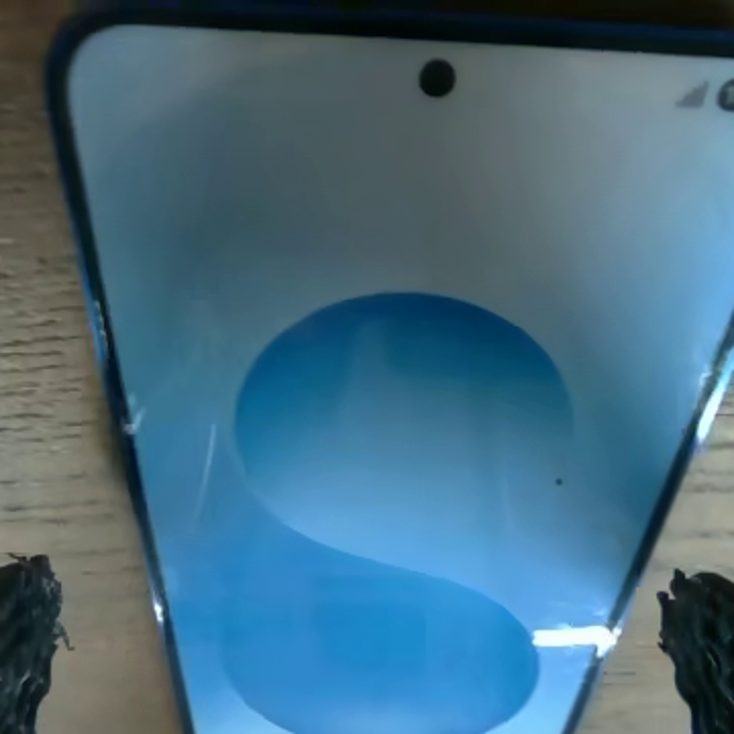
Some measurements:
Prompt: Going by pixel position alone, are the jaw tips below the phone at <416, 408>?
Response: Yes.

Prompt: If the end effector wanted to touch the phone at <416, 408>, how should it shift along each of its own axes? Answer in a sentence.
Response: The arm brings its fingertips to the phone at <416, 408> by translating the gripper 6 mm right, 31 mm up and 2 mm forward.

